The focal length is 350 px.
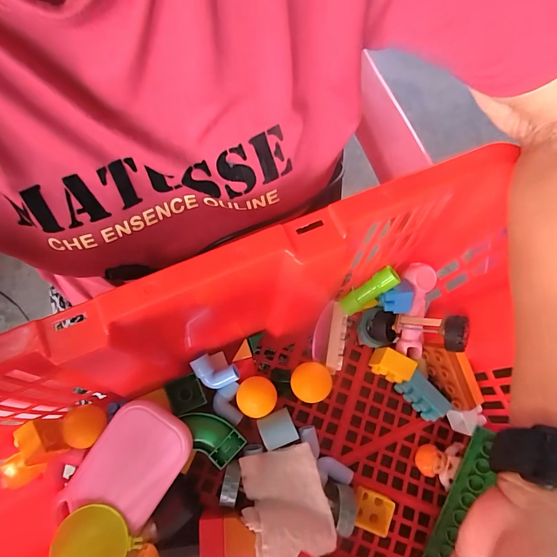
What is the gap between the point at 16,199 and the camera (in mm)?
195

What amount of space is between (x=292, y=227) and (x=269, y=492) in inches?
8.71

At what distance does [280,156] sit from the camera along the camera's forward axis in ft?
0.791

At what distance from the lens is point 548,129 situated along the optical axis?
214 millimetres

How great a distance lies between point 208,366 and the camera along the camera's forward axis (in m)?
0.312

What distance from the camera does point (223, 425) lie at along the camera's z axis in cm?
30.4

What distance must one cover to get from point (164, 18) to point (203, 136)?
58mm

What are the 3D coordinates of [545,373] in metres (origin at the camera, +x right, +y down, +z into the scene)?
(0.135, 0.049, 0.184)

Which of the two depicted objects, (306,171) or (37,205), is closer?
(37,205)

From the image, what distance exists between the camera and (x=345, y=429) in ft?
1.082

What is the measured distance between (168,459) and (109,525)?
71 mm

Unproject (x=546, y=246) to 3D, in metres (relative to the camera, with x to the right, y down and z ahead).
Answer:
(0.140, -0.015, 0.198)

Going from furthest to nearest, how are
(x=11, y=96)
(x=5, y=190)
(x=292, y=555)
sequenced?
(x=292, y=555)
(x=5, y=190)
(x=11, y=96)

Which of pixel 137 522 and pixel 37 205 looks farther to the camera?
pixel 137 522

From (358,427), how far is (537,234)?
222 mm

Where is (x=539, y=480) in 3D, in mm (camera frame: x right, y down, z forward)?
(119, 93, 159)

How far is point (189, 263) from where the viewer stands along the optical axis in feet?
0.690

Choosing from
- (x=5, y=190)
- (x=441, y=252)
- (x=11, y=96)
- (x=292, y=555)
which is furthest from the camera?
(x=441, y=252)

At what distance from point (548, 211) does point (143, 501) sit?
341 millimetres

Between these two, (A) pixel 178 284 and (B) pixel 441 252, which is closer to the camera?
(A) pixel 178 284

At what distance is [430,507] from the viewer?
1.027 feet

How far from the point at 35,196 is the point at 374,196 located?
0.205 m

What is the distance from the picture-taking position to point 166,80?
0.192 metres
